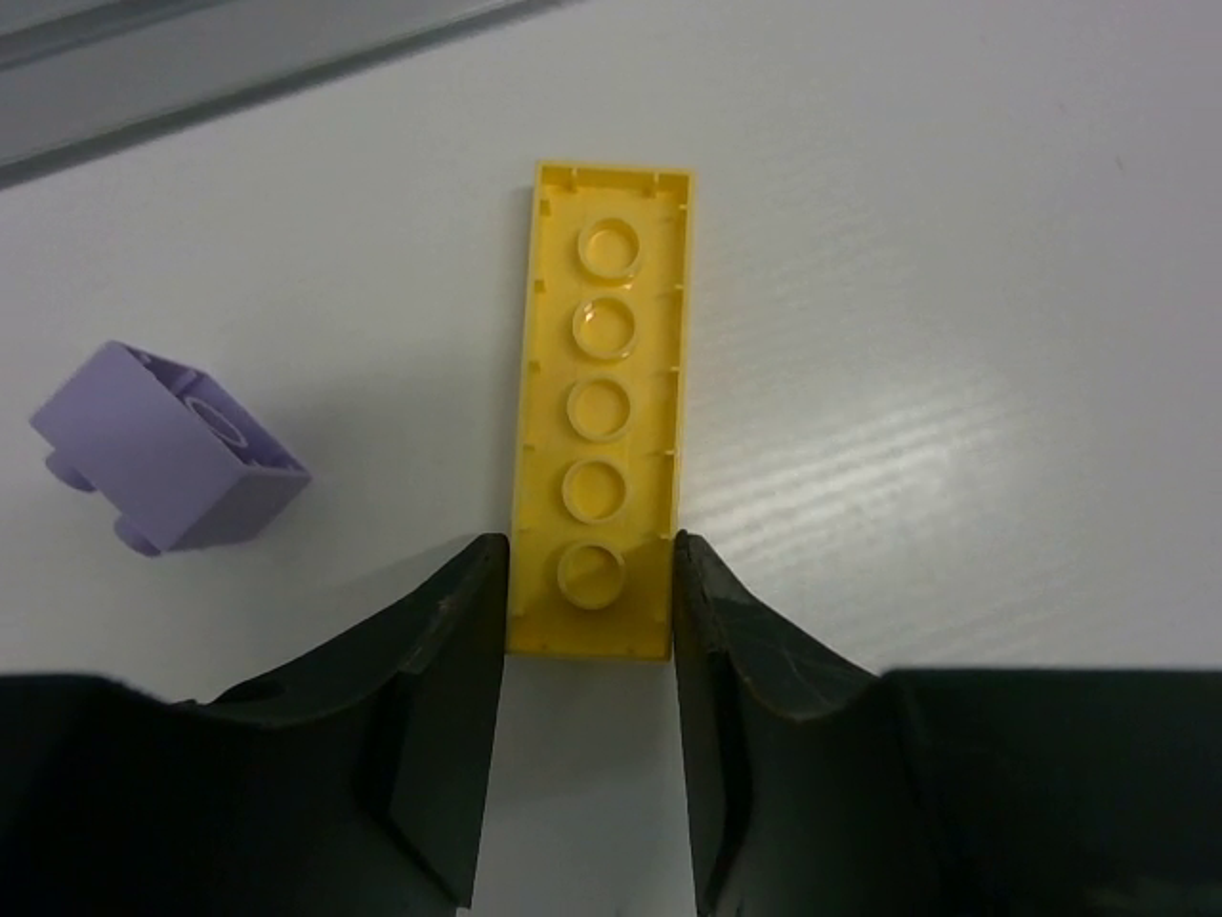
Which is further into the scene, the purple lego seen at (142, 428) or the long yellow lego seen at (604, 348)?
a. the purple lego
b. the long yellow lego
b
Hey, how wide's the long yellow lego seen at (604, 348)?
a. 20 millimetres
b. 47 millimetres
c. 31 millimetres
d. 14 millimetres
c
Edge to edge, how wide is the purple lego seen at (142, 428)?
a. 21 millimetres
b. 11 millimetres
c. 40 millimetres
c
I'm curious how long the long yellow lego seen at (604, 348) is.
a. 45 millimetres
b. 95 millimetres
b
